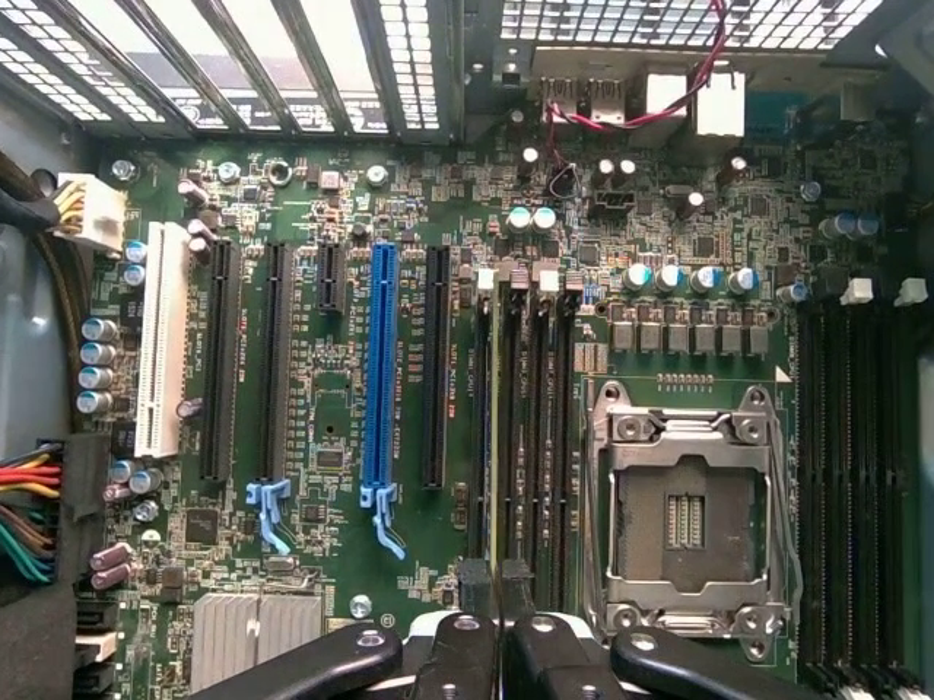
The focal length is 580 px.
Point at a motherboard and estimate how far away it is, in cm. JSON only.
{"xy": [387, 365], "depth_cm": 21.3}
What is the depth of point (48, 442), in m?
0.20
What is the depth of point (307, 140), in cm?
22.7
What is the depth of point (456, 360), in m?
0.22
